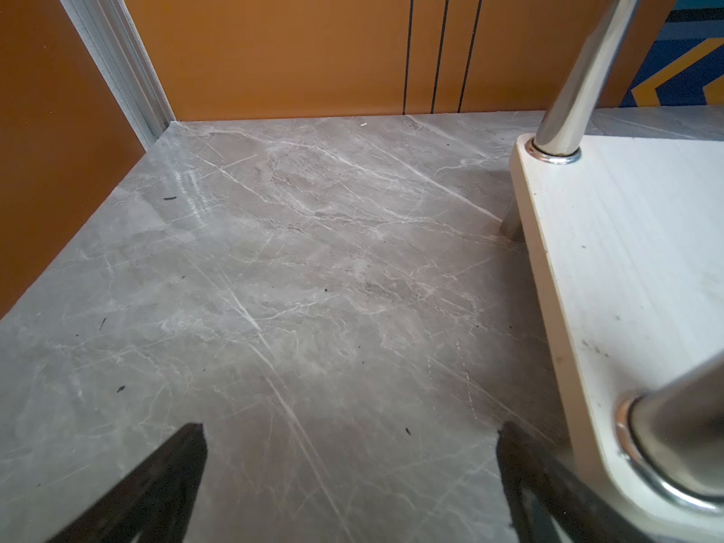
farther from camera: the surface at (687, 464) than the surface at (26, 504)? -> no
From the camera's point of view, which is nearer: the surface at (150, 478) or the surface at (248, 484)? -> The surface at (150, 478) is nearer the lens.
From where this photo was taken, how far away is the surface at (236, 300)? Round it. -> That's 21 centimetres.
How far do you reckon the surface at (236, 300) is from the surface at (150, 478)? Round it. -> 15 centimetres
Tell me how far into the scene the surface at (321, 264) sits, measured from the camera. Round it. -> It's about 23 centimetres away.
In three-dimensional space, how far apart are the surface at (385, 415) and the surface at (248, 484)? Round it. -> About 7 centimetres apart.
